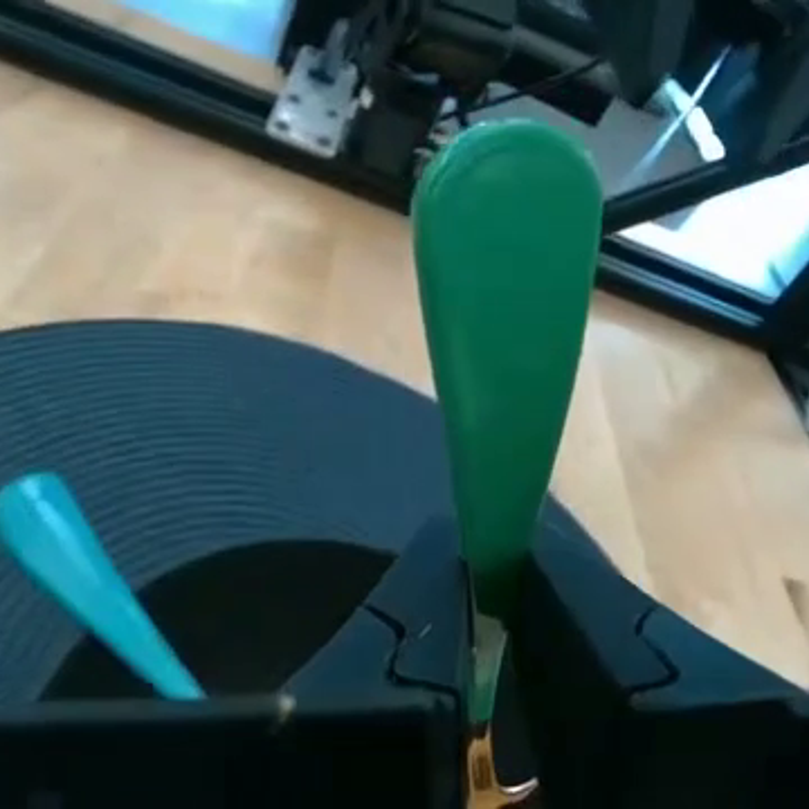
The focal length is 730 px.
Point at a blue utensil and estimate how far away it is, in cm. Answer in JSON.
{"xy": [48, 538], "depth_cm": 15.7}
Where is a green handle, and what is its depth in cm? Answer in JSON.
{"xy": [506, 194], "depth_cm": 6.3}
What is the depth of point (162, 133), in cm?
48.1
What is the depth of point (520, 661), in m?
0.088
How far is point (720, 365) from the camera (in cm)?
56.2
